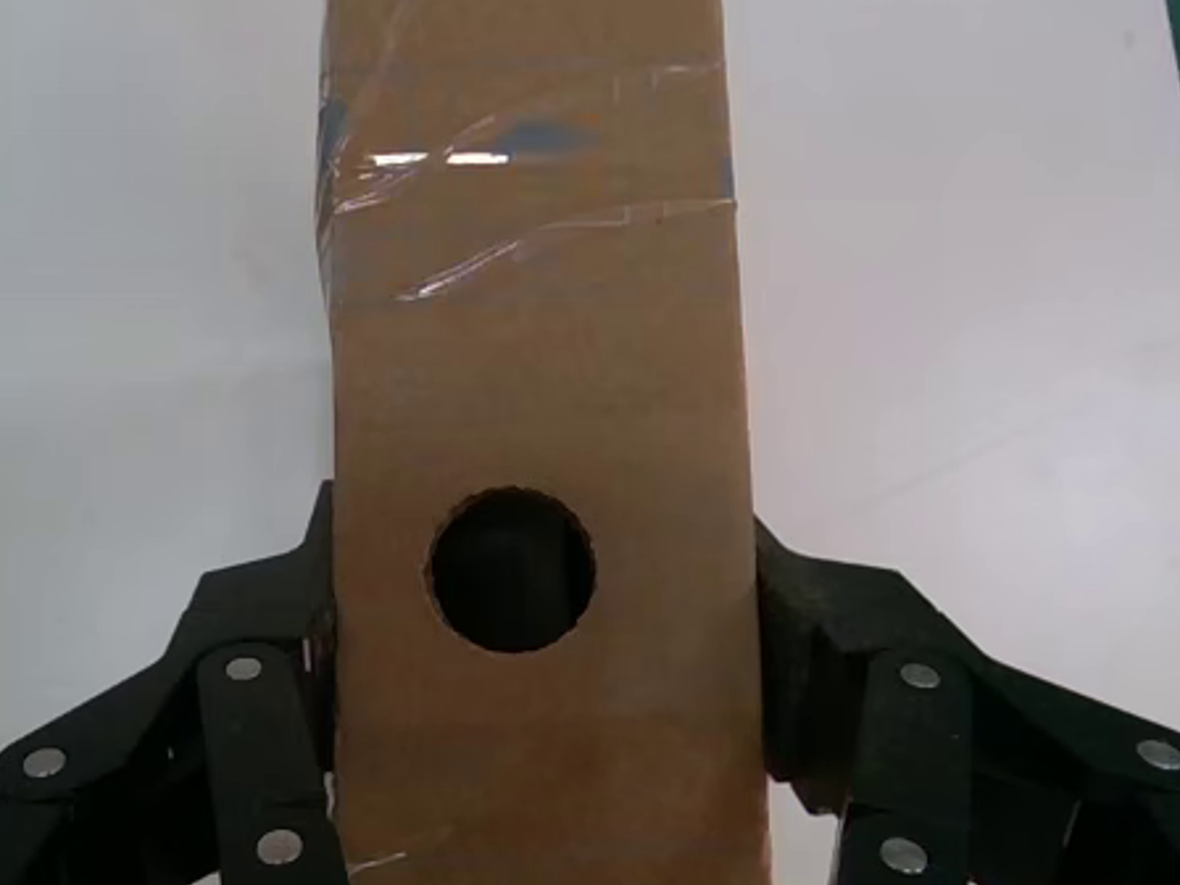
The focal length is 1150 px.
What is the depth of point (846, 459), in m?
0.38
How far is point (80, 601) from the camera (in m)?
0.36
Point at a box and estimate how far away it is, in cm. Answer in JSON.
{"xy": [549, 728], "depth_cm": 13.5}
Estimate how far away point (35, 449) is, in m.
0.36
